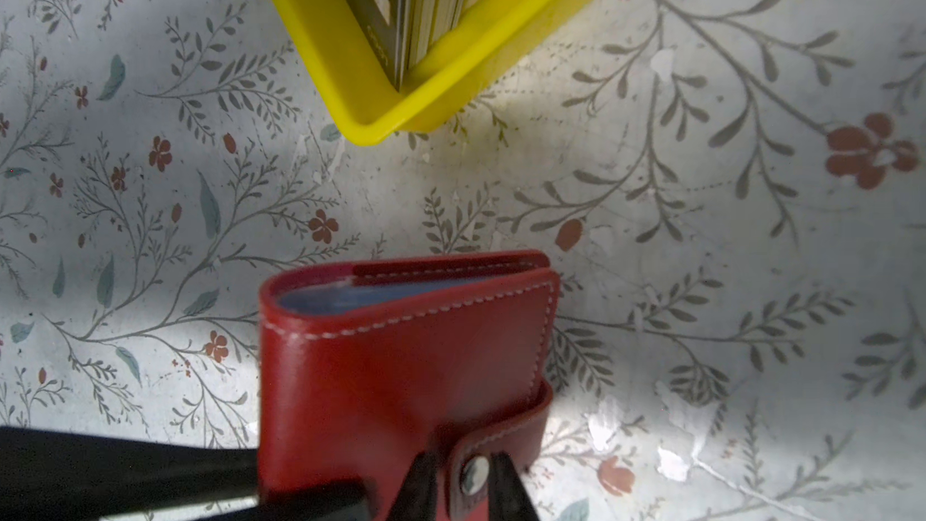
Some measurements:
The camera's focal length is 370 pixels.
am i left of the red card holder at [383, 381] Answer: No
